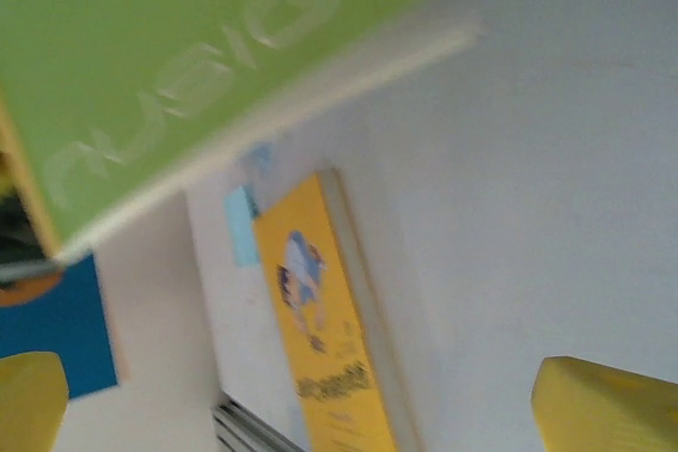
> Of the statements the yellow book at (360, 428) is nearer or the green book at (145, 48) is nearer, regarding closeness to the lens, which one is an error?
the yellow book is nearer
> Suppose the yellow book at (360, 428) leans over sideways onto the green book at (145, 48). Which side of the yellow book at (360, 428) should be propped, right or left, camera's view?
left
> Suppose the green book at (145, 48) and the yellow book at (360, 428) swapped spots. In the image, which side of the yellow book at (360, 428) would the green book at (145, 48) then be on: left or right?
right
> In a y-up frame laid over the photo, is the y component of the offset vector from the green book at (145, 48) toward the yellow book at (360, 428) positive or negative?
negative
